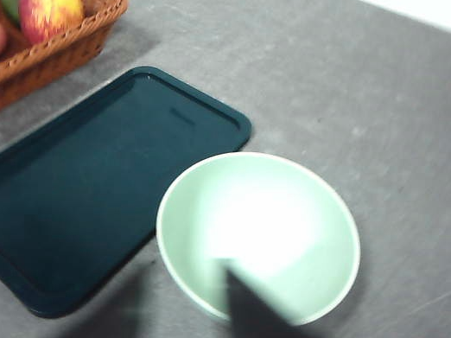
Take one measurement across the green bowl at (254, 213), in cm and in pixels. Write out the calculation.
Actual size ≈ 13.6 cm
Edge pixels: (157, 228), (359, 246)
Apparent size = √((359 − 157)² + (246 − 228)²) = 203 px
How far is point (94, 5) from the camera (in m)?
0.468
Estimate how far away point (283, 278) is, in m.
0.307
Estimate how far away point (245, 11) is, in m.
0.558
